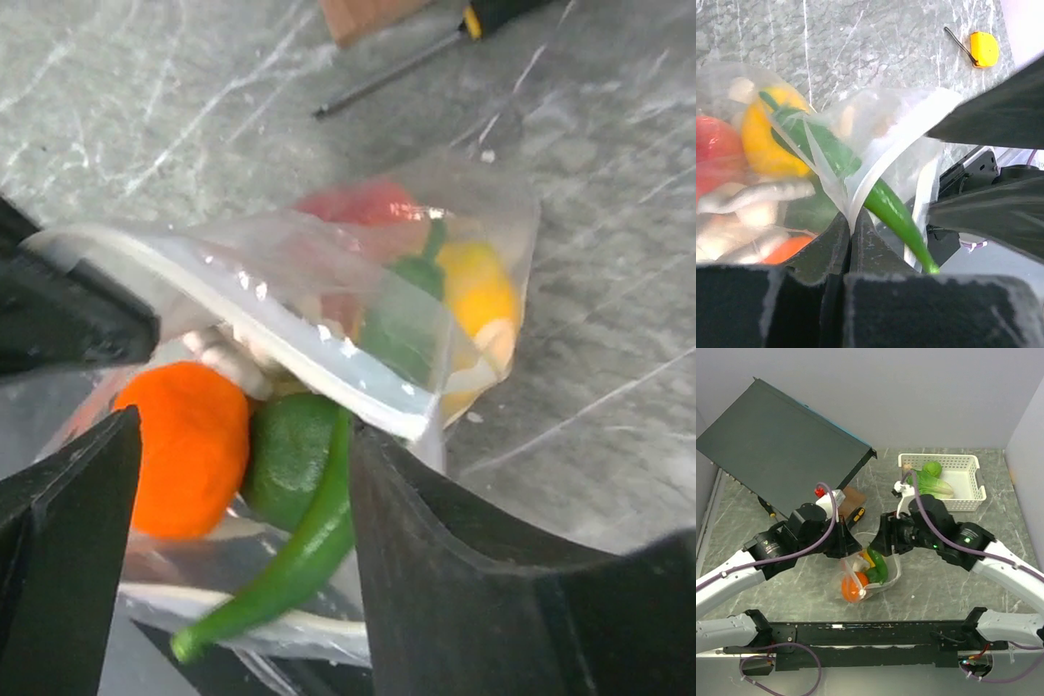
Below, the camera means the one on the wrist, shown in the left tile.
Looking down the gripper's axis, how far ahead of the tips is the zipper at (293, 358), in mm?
7 millimetres
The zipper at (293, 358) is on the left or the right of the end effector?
right
